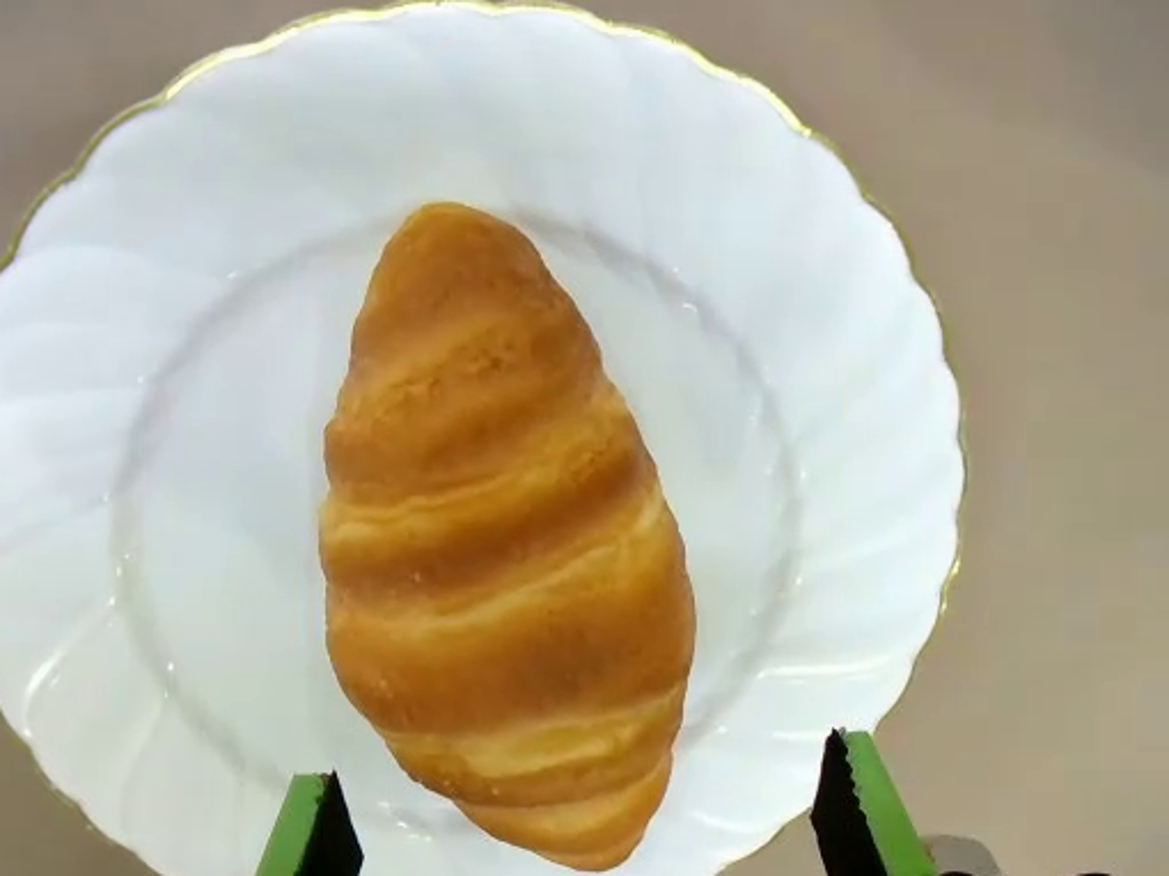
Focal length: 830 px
From the image, the width of the bread near column 500, row 535 is estimated at 2.6 in.
The distance separating the bread near column 500, row 535 and the plate near column 79, row 439 is roughly 3.4 in.
